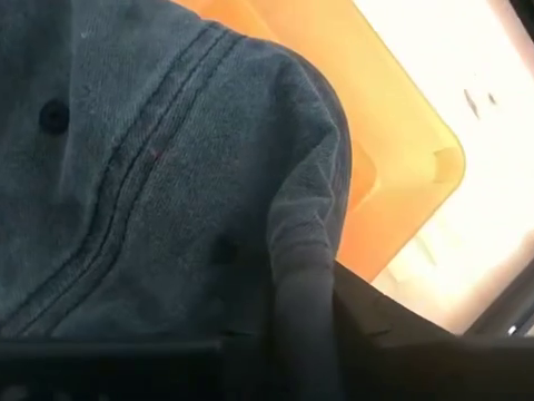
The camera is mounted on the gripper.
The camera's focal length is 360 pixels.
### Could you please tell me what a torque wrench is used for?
A torque wrench is used to tighten a nut or bolt to a specific torque.

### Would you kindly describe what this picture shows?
A close-up shows dark blue-grey fabric with a stitched seam and a small dark round detail, in front of an orange plastic tray-like object on a bright, pale surface.

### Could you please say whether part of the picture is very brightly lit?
Yes, it is.

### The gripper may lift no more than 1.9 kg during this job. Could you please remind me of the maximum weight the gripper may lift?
The gripper may lift at most 1.9 kg.

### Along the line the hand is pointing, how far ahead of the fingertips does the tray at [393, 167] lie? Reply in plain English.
The tray at [393, 167] is 119mm ahead.

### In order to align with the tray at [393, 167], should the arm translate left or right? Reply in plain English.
Going by the photo, right.

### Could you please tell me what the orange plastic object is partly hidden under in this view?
The orange plastic object is partly hidden under a dark blue-grey piece of fabric.

